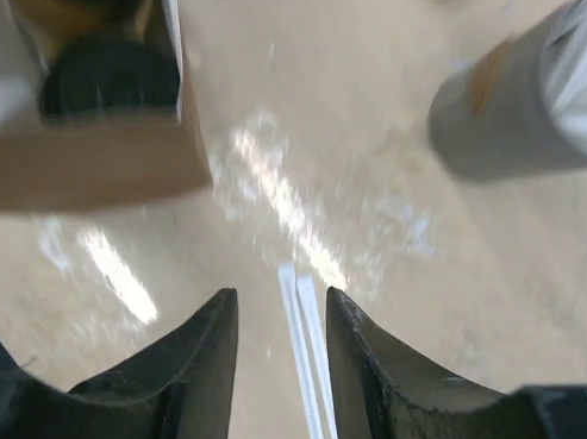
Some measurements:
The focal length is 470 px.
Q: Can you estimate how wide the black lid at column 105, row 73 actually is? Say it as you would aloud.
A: Four centimetres
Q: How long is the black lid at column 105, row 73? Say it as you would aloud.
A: Seven centimetres
